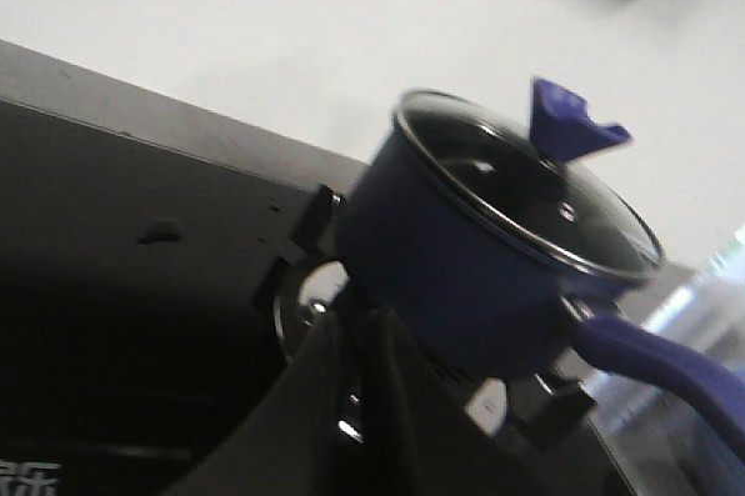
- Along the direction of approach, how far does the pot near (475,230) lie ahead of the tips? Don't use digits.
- one hundred fifty-six millimetres
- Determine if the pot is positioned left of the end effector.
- nope
